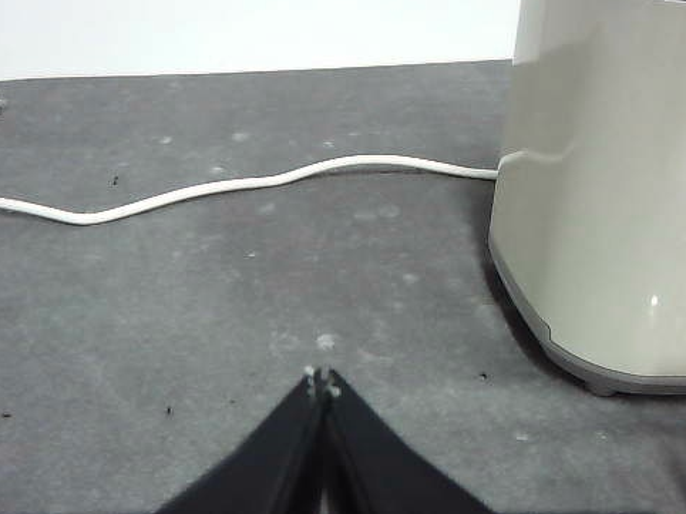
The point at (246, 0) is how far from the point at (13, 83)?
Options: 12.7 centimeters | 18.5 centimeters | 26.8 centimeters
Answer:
26.8 centimeters
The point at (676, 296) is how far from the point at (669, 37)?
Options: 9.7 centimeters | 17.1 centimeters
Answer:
9.7 centimeters
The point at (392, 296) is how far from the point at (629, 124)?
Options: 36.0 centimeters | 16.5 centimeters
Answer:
16.5 centimeters
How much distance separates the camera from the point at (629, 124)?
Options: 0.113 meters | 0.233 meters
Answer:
0.233 meters
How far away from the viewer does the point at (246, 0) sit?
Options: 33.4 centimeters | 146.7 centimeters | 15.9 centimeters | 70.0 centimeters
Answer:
70.0 centimeters
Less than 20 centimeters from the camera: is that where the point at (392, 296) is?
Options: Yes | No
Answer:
No
